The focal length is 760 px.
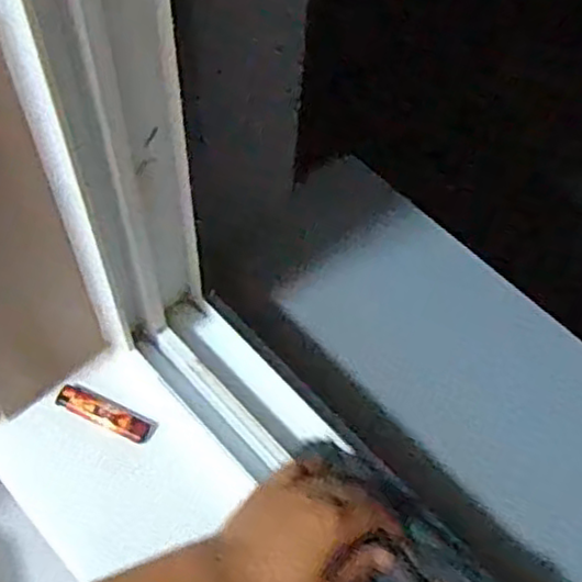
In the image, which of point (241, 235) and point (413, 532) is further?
point (241, 235)

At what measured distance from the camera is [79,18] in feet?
1.192

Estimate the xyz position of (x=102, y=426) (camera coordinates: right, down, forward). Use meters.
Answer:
(-0.150, 0.108, 0.590)

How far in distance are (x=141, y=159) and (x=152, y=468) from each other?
238 millimetres

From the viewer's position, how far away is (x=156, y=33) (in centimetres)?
42.7

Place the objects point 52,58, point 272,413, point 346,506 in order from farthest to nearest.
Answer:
point 272,413 > point 346,506 > point 52,58

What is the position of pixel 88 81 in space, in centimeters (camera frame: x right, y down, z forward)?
(-10.2, -10.3, 39.3)

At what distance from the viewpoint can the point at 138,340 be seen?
0.615m

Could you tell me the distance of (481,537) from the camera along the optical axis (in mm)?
674

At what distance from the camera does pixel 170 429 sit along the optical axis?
0.591 metres

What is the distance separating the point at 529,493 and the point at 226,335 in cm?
30.6

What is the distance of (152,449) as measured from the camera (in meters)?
0.587

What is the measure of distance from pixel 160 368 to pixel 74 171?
0.718ft

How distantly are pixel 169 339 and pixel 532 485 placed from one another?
348 mm

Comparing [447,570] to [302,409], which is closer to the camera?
[447,570]

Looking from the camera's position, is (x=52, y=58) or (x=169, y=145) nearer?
(x=52, y=58)

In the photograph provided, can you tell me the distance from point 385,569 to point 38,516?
270 millimetres

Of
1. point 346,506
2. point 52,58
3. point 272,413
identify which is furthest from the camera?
point 272,413

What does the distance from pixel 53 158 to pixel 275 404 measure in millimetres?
265

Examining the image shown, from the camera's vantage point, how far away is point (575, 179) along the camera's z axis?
766 mm

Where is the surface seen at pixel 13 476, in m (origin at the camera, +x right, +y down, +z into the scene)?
(-0.222, 0.147, 0.580)

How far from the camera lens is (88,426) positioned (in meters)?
0.591

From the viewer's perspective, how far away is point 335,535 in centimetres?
47.9
